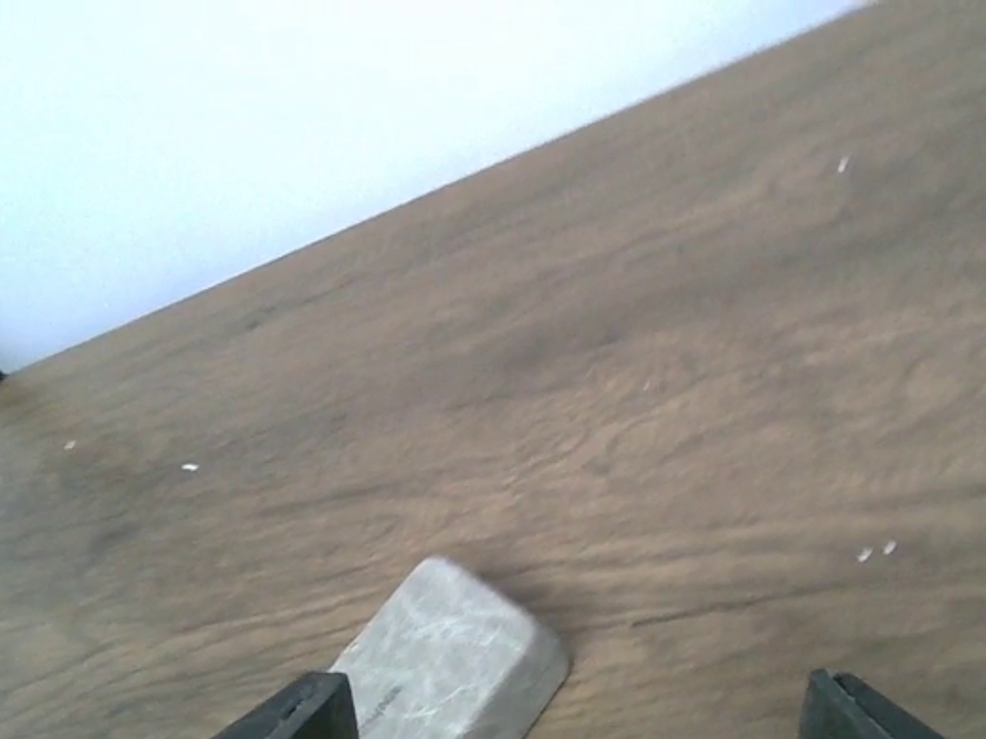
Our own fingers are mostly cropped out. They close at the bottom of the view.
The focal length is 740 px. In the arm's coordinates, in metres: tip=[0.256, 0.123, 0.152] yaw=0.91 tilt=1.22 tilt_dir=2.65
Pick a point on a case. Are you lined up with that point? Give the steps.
Case: at (427, 728)
Going straight down, the gripper lands: below the picture
Error right in the picture ≈ -0.102 m
Error up in the picture ≈ 0.054 m
Picture right, in the arm's axes = (cos(yaw), sin(yaw)) = (cos(0.91), sin(0.91)) = (0.614, 0.790)
Picture up, in the arm's axes = (-sin(yaw), cos(yaw)) = (-0.790, 0.614)
Move = error right · picture right + error up · picture up = -0.102 · (0.614, 0.790) + 0.054 · (-0.790, 0.614) = (-0.105, -0.047) m
Goal = tip + move = (0.256, 0.123) + (-0.105, -0.047) = (0.151, 0.076) m
Length of the move = √((-0.105)² + (-0.047)²) = 0.115 m
Lined up (within 0.02 m)? 0.115 ≥ 0.02, so no
